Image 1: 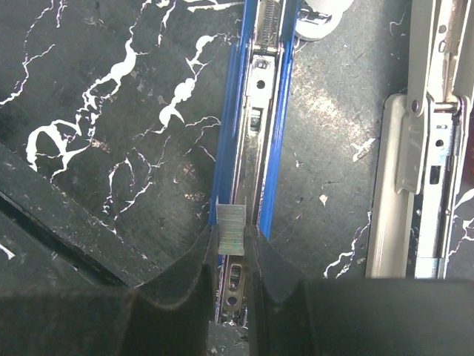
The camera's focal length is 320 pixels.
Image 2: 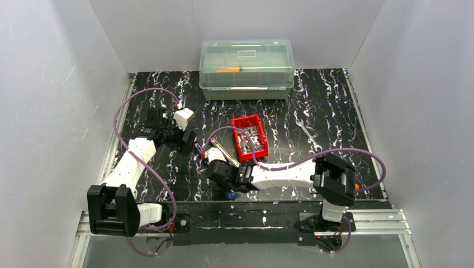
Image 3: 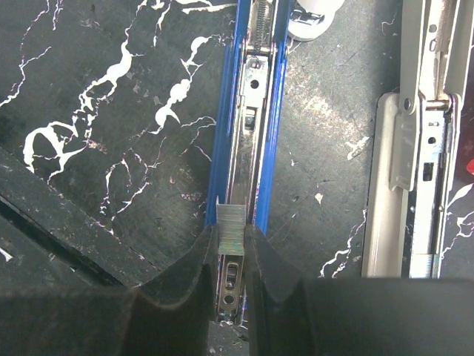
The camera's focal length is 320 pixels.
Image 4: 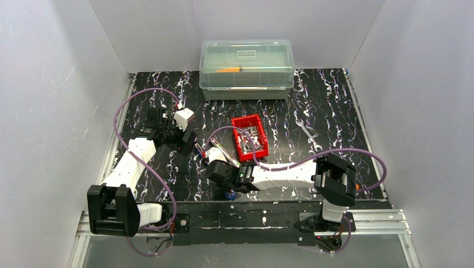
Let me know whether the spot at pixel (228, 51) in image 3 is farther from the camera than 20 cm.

Nope

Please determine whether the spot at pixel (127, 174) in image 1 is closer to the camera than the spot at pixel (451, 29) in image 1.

Nope

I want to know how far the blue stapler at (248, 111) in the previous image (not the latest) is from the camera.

15.0 cm

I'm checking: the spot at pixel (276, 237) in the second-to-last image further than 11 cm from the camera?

Yep

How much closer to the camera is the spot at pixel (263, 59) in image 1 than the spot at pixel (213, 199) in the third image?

3.3 cm

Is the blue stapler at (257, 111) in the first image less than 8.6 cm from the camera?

Nope

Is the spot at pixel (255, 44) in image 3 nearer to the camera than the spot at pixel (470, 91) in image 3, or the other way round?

The spot at pixel (255, 44) in image 3

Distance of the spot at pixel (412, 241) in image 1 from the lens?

16.2 cm

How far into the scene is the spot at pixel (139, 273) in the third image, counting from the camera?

20.6 cm

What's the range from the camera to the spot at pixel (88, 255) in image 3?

20.7 cm

